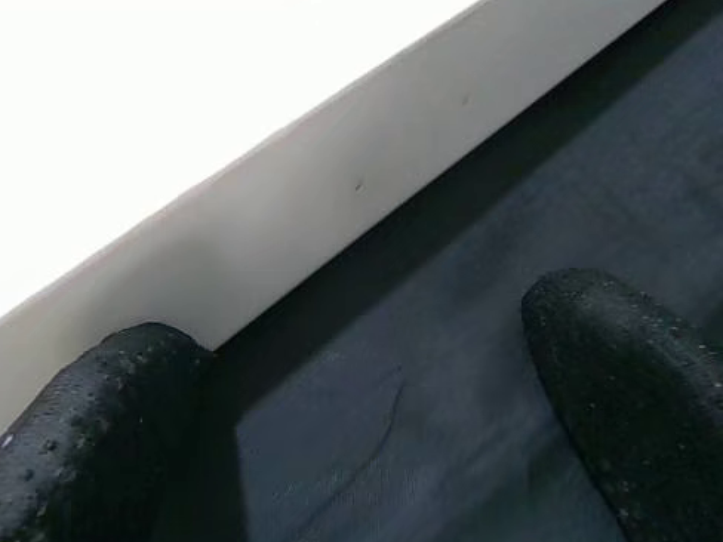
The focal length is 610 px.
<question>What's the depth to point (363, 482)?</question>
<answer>9.6 cm</answer>
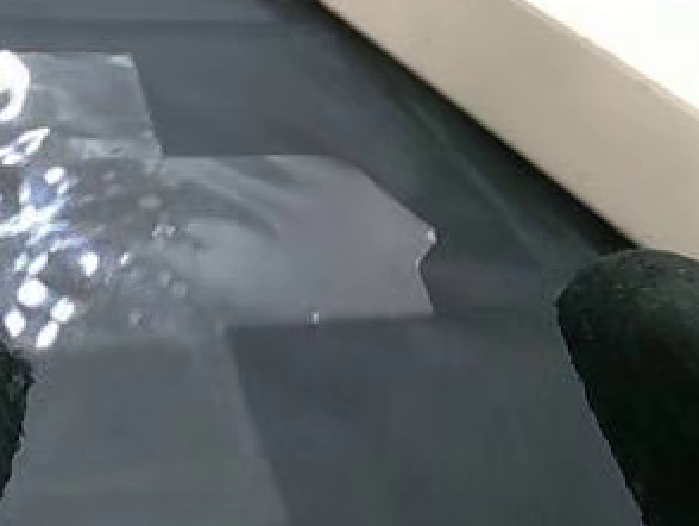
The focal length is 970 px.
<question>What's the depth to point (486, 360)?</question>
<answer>20.6 cm</answer>
